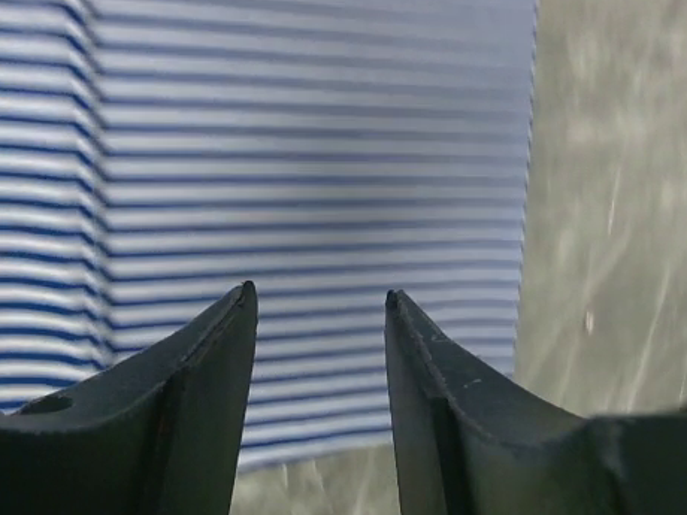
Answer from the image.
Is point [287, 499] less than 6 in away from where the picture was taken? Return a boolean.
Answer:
False
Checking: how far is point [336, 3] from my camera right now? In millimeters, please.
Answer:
229 mm
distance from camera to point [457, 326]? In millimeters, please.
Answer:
284 mm
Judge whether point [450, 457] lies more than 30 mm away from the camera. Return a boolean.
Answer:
True
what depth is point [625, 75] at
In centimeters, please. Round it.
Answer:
28 cm
